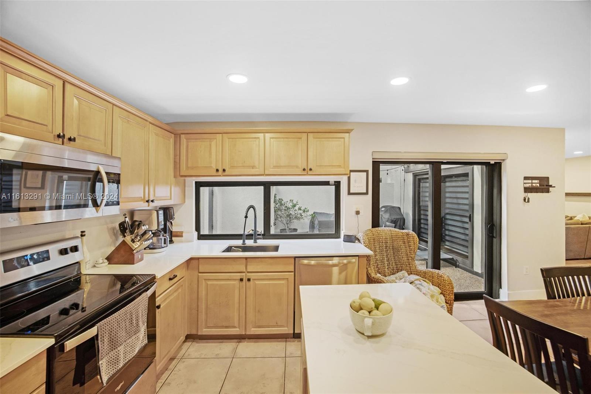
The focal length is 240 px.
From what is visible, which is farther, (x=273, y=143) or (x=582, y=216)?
(x=582, y=216)

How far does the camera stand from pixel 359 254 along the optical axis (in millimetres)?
2479

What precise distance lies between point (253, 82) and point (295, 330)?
244 cm

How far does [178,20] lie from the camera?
4.32 ft

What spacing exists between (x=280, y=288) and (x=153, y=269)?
1172mm

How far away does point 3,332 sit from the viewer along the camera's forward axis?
3.54 ft

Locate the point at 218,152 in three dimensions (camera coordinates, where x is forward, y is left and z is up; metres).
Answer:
(2.75, 0.89, 0.51)

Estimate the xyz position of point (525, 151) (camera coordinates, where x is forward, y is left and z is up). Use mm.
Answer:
(3348, -3232, 635)

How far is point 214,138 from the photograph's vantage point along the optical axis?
9.02ft

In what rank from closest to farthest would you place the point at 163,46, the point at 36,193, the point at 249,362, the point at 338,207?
the point at 36,193, the point at 163,46, the point at 249,362, the point at 338,207

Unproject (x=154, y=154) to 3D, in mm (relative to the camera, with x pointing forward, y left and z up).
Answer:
(2422, 1427, 429)

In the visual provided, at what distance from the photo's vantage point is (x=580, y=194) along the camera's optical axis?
5977 millimetres

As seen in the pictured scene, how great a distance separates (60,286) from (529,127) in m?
5.39

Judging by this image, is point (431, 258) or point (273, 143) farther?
point (431, 258)

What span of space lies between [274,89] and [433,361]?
85.5 inches

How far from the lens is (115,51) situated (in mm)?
1596

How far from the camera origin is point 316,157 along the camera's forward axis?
9.07 ft

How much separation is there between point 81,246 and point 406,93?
3.03 metres

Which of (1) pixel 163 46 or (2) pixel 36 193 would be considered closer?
(2) pixel 36 193

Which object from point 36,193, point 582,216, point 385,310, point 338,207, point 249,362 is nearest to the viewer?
point 385,310

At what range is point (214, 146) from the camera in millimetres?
2756

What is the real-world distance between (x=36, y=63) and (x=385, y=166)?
132 inches

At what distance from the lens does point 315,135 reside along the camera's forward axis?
9.02 ft
